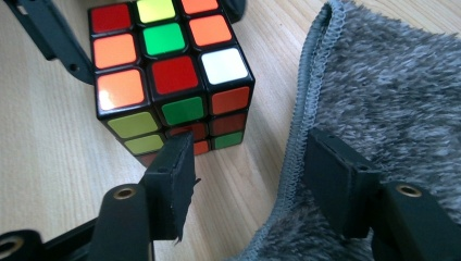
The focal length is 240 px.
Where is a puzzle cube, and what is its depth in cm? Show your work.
Pixel: (175, 79)
Endpoints: (95, 87), (251, 73)
Size in pixels = sqrt((251 - 95)**2 + (87 - 73)**2) = 157 px
Physical size ~ 5.1 cm
Depth = focal length * physical size / size in pixels = 240 * 5.1 / 157 = 7.8 cm
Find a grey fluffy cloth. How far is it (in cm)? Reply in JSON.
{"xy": [379, 81], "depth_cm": 10.3}
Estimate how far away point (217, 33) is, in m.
0.087
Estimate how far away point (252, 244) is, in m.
0.107
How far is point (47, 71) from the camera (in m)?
0.152
